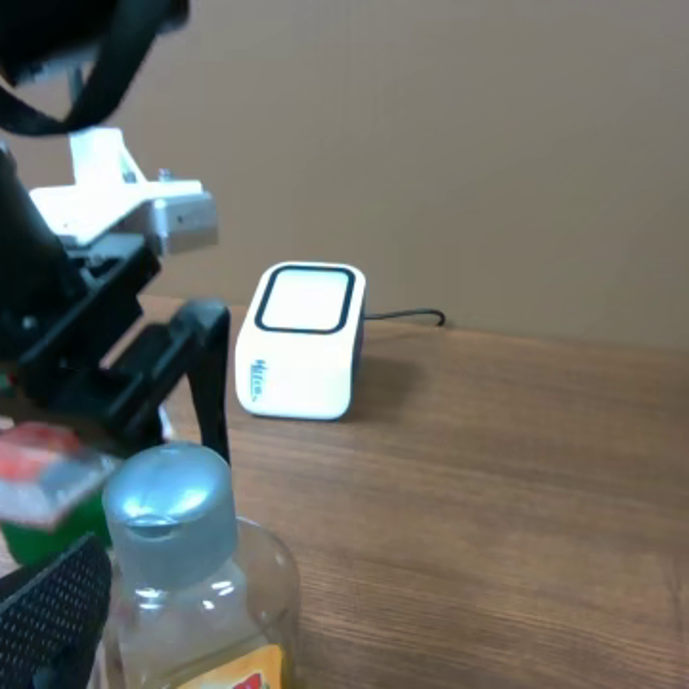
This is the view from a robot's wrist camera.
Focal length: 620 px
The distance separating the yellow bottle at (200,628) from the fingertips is 10cm.
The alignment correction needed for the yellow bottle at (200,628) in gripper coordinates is 6cm to the left and 7cm down.
